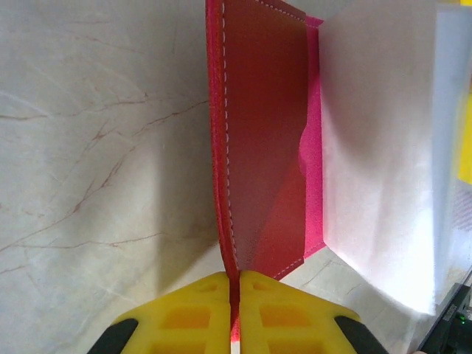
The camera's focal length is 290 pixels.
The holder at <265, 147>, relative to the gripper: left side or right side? right
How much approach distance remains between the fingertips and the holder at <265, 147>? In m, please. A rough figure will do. 0.03
